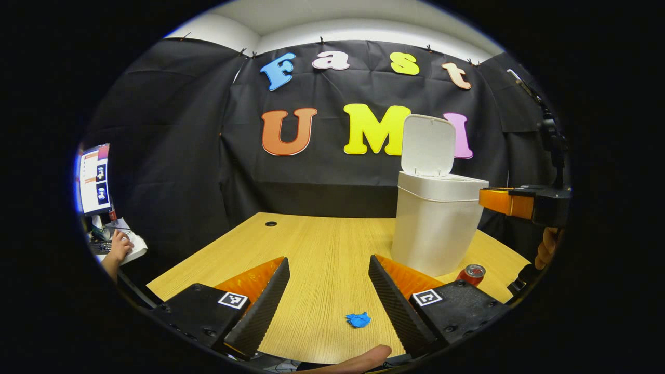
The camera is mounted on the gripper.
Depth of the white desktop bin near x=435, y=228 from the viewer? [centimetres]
Depth: 26.6 cm.
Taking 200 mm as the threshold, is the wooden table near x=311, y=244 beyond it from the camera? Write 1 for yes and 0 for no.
1
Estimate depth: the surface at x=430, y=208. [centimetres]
Roughly 26.6 cm.
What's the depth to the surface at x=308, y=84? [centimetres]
Maybe 70.4 cm.
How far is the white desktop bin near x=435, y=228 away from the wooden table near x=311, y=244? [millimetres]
Straight line: 371 mm.
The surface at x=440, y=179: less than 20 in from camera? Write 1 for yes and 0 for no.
1
